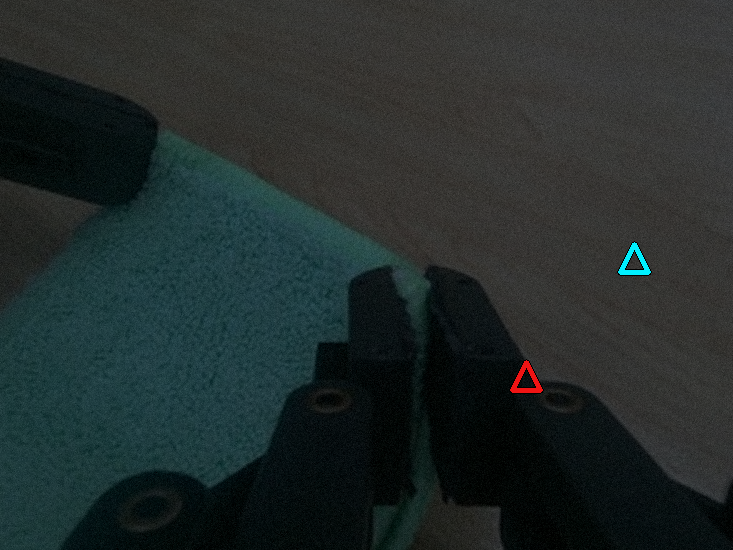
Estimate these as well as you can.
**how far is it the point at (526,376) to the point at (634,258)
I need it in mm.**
84 mm

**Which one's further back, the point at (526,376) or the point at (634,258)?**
The point at (634,258)

